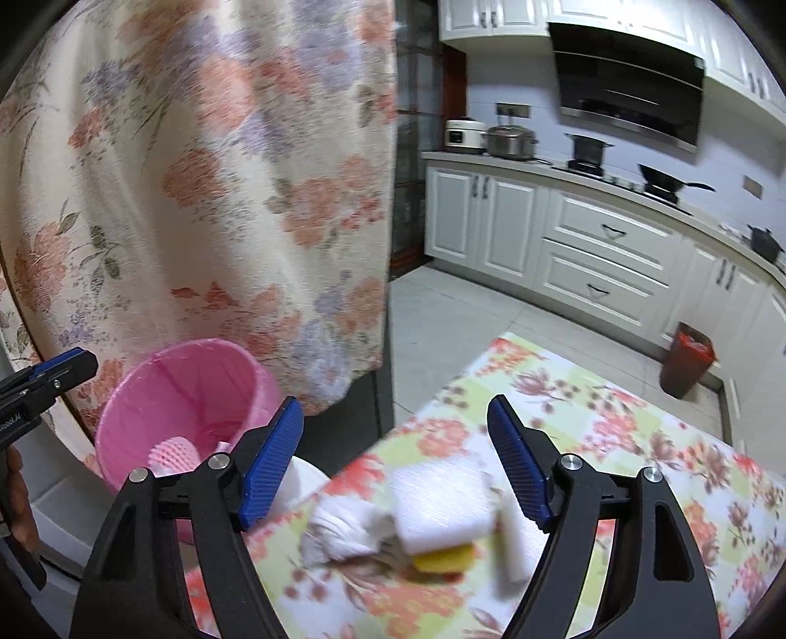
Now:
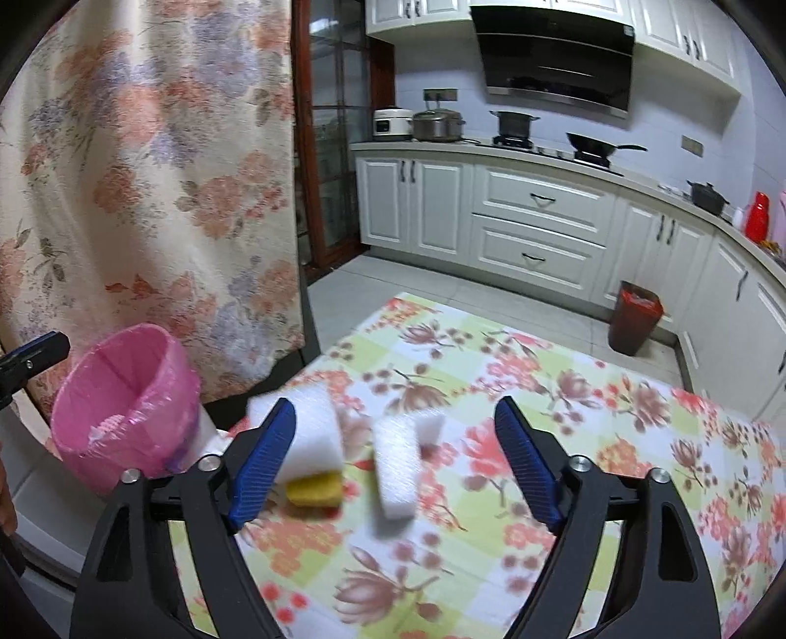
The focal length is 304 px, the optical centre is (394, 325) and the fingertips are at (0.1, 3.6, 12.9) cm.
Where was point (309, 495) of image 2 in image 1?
[441, 565]
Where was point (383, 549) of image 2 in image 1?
[503, 608]
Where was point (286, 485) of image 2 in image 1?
[417, 556]
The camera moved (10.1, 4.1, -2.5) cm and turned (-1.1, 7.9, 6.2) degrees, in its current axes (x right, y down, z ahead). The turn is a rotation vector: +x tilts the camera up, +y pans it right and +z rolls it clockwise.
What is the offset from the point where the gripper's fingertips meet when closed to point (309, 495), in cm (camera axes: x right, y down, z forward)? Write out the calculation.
In image 1: (441, 565)
Lens distortion: too large to triangulate
Depth by eye ≈ 21.0 cm
Right of the camera ≈ -6.9 cm
Down from the camera ≈ 13.7 cm
From the fingertips = (right, down, depth) − fingertips = (-6.9, 13.7, 21.0) − (0.1, 3.6, 12.9) = (-7.0, 10.1, 8.1) cm
Between the fingers? no
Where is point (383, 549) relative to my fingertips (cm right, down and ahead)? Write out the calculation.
In image 1: (503, 608)
Lens distortion: too large to triangulate
Depth by eye ≈ 19.7 cm
Right of the camera ≈ -0.9 cm
Down from the camera ≈ 18.2 cm
From the fingertips = (right, down, depth) − fingertips = (-0.9, 18.2, 19.7) − (0.1, 3.6, 12.9) = (-1.0, 14.6, 6.8) cm
Between the fingers? no
